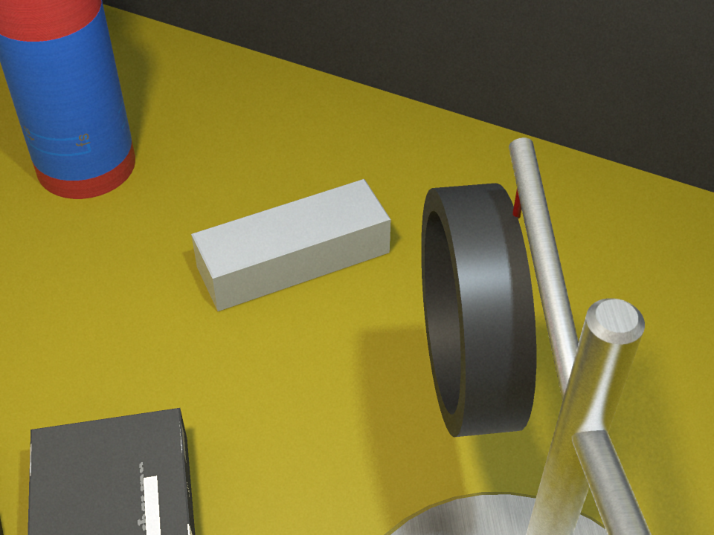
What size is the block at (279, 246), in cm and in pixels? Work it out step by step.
Actual size ≈ 10.3 cm
Edge pixels: (201, 274), (384, 211)
Size in pixels = sqrt((384 - 201)^2 + (274 - 211)^2) = 194 px
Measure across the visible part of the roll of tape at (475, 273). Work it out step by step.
Actual size ≈ 8.9 cm
Edge pixels: (467, 185), (491, 433)
Size in pixels = sqrt((491 - 467)^2 + (433 - 185)^2) = 249 px
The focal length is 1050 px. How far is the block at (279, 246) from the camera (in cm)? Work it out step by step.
Depth = focal length * actual size / size in pixels = 1050 * 10.3 / 194 = 55.7 cm
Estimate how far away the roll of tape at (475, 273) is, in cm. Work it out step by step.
Depth = focal length * actual size / size in pixels = 1050 * 8.9 / 249 = 37.5 cm
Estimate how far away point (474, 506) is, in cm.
46.5
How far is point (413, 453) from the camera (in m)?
0.498
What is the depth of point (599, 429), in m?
0.284
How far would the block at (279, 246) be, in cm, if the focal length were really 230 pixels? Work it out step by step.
Depth = focal length * actual size / size in pixels = 230 * 10.3 / 194 = 12.2 cm
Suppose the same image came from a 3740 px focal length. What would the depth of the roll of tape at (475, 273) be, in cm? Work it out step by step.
Depth = focal length * actual size / size in pixels = 3740 * 8.9 / 249 = 133.7 cm
